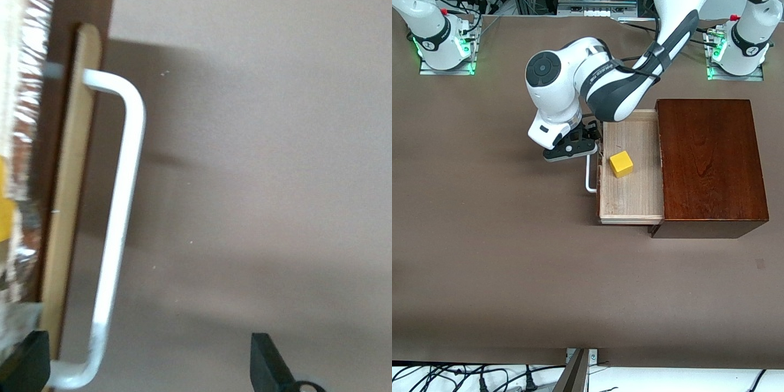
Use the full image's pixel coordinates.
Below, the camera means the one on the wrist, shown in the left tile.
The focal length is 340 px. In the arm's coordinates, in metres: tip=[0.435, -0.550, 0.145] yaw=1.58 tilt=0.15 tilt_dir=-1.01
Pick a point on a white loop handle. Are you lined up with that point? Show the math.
White loop handle: at (116, 235)
Spot straight below the gripper: (183, 252)
Error right in the picture ≈ -0.020 m
Error up in the picture ≈ 0.049 m
Picture right, in the arm's axes = (cos(yaw), sin(yaw)) = (cos(1.58), sin(1.58)) = (-0.009, 1.000)
Picture up, in the arm's axes = (-sin(yaw), cos(yaw)) = (-1.000, -0.009)
Move = error right · picture right + error up · picture up = -0.020 · (-0.009, 1.000) + 0.049 · (-1.000, -0.009) = (-0.049, -0.020) m
Goal = tip + move = (0.435, -0.550) + (-0.049, -0.020) = (0.386, -0.570) m
Distance to move = √((-0.049)² + (-0.020)²) = 0.053 m
Lined up (within 0.02 m)? 0.053 ≥ 0.02, so no
